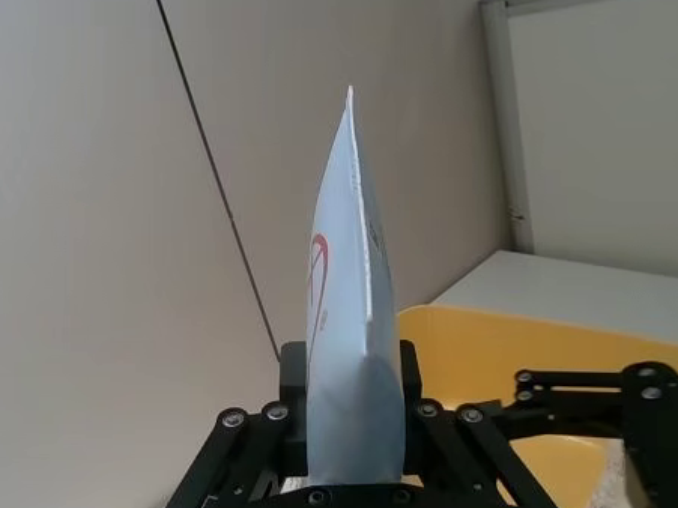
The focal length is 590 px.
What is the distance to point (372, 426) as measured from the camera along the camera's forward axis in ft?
0.456

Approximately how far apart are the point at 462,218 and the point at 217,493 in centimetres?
78.7

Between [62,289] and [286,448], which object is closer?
[286,448]

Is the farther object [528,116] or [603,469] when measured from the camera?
[528,116]

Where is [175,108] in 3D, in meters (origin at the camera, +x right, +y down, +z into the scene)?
(-0.144, -0.126, 0.523)

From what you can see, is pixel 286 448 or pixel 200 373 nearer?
pixel 286 448

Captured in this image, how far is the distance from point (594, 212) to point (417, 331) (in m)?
0.387

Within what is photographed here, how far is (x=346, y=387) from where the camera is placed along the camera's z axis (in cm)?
13.8

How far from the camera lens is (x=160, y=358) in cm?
55.1

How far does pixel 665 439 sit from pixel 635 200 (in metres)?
0.680

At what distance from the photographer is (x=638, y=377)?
0.193 metres

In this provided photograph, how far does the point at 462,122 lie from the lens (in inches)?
32.91

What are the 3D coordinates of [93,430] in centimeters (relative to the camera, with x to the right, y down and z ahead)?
(-21.7, 15.6, 50.8)

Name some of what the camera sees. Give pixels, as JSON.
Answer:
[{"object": "tube", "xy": [354, 323]}]

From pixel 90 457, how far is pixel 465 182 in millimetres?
616

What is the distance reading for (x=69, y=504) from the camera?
1.638 feet

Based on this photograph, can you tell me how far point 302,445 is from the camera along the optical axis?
0.152 m

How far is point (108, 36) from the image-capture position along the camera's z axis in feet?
1.540
